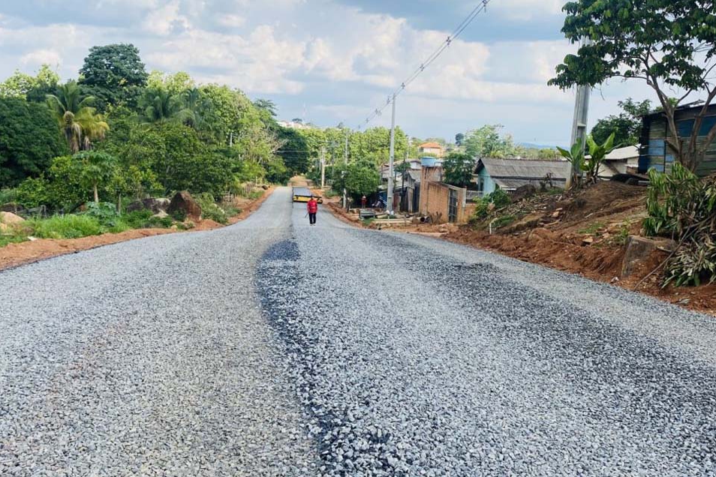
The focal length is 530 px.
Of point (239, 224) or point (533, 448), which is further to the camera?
point (239, 224)

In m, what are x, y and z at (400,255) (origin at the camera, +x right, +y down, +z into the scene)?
(0.94, 0.38, 11.88)

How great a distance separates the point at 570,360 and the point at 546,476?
217 cm

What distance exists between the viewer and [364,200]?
47.0 metres

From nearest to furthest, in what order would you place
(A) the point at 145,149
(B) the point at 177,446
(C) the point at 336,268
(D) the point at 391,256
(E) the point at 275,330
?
(B) the point at 177,446 → (E) the point at 275,330 → (C) the point at 336,268 → (D) the point at 391,256 → (A) the point at 145,149

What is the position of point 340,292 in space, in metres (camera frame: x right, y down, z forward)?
(-0.25, 0.77, 7.61)

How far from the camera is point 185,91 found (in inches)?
1876

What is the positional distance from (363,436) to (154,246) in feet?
35.3

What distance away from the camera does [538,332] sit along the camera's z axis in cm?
598

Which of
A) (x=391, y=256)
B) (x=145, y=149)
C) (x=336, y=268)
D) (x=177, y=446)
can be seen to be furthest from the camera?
(x=145, y=149)

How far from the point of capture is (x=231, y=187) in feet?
129

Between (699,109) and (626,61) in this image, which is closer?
(626,61)

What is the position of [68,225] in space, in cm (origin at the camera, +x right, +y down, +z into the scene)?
(-802, -36, 1482)

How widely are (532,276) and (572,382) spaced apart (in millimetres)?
5282

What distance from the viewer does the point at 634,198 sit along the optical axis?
44.3ft

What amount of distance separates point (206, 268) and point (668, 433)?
7.70m

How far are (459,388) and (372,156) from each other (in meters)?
63.4

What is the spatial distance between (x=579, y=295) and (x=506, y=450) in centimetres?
524

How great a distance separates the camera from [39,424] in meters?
3.64

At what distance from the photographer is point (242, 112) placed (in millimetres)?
57501

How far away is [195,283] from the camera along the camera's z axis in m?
8.26

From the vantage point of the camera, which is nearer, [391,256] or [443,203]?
[391,256]

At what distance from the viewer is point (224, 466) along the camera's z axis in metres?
3.18
